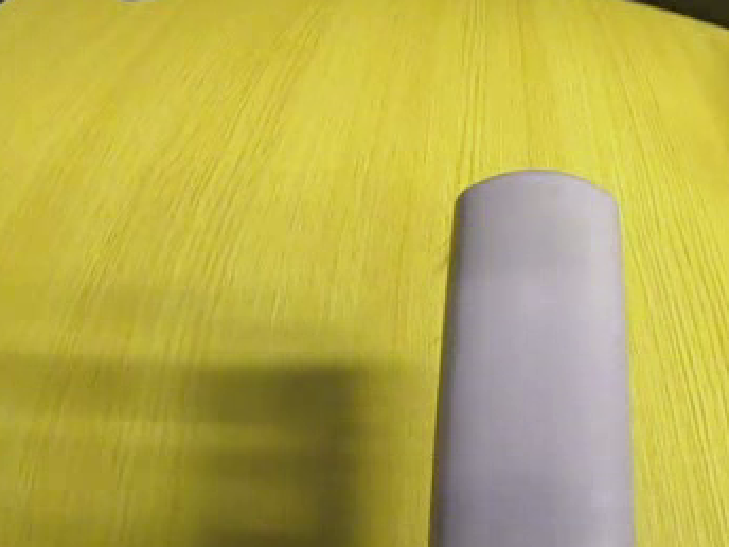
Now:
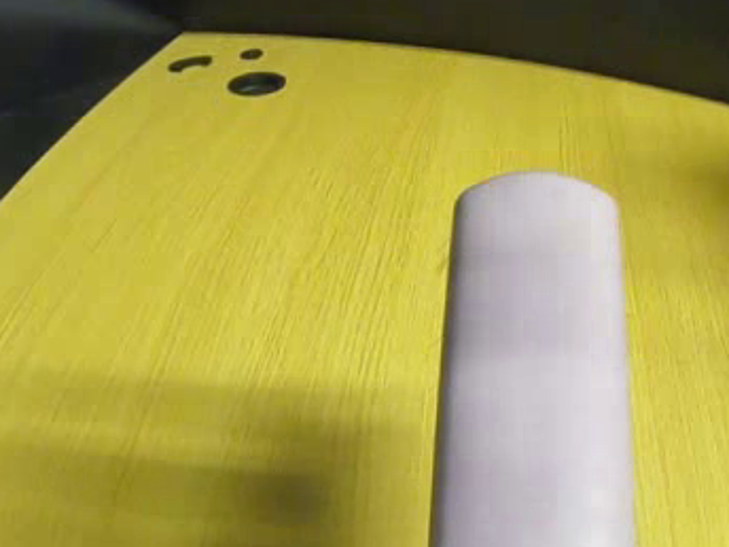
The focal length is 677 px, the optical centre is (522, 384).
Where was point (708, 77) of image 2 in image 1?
out of view
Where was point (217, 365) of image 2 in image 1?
[61, 287]
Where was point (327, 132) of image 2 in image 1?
[216, 36]
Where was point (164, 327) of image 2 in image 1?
[12, 249]
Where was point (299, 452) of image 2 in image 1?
[140, 380]
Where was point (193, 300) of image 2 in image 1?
[45, 217]
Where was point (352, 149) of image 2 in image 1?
[234, 52]
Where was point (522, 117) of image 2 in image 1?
[424, 17]
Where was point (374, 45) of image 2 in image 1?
out of view
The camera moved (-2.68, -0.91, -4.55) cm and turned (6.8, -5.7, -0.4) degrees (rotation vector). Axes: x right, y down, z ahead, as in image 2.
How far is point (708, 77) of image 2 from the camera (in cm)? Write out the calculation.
Match in image 1: out of view, so can't triangulate
Estimated depth ≈ 60.0 cm
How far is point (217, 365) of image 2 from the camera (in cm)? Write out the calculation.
Match in image 1: (61, 287)
Lens distortion: too large to triangulate
Estimated depth ≈ 32.9 cm
